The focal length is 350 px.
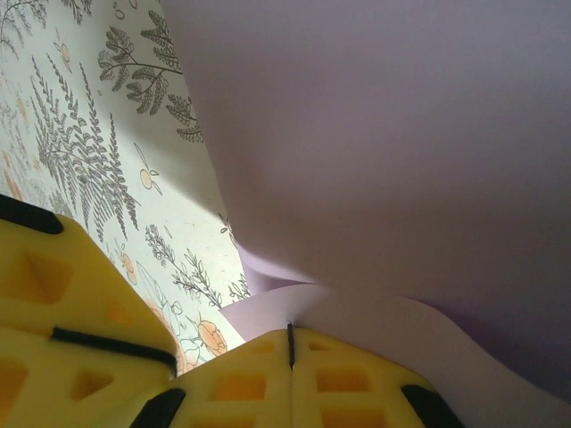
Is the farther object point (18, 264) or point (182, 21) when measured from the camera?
point (182, 21)

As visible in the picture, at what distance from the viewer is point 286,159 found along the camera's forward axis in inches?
2.99

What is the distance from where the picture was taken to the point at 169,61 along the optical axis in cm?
9.6

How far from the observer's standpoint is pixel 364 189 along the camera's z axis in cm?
6.4

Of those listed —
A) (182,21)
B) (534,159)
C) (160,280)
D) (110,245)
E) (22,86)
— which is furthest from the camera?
(22,86)

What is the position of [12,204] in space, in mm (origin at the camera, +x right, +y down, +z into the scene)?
(-55, -2, 69)

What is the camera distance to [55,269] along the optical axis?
0.067m

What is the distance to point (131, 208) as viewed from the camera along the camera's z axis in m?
0.151

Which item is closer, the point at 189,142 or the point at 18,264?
the point at 18,264

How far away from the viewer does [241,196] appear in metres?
0.092

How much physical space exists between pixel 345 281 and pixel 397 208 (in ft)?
0.074

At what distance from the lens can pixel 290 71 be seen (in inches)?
2.66

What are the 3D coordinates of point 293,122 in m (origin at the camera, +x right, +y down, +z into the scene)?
(0.001, -0.019, 0.071)

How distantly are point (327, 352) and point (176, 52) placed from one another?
8.5 cm

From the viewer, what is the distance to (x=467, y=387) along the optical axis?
62 mm

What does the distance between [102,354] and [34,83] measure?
207 mm

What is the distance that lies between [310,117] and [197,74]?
0.126 ft
